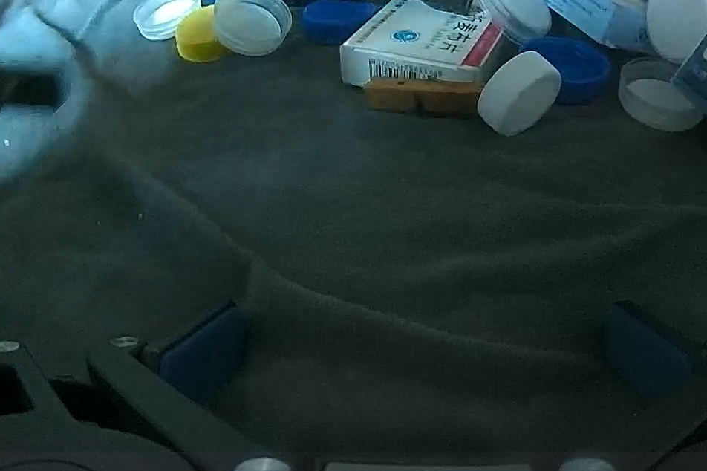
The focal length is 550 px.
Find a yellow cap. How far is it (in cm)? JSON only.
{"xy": [196, 34], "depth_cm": 26.2}
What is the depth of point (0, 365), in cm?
6.6
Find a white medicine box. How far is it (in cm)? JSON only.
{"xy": [422, 42], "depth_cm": 23.1}
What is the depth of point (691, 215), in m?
0.178
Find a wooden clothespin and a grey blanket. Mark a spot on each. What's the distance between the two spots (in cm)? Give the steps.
Wooden clothespin: pixel (422, 99), depth ≈ 22.3 cm
Grey blanket: pixel (422, 225), depth ≈ 18.3 cm
Offset across the image ≈ 4.7 cm
Depth offset = 22.3 - 18.3 = 4.0 cm
Straight-line distance = √(offset across the image² + depth offset²) = √(4.7² + 4.0²) = 6.2 cm
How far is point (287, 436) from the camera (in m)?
0.128
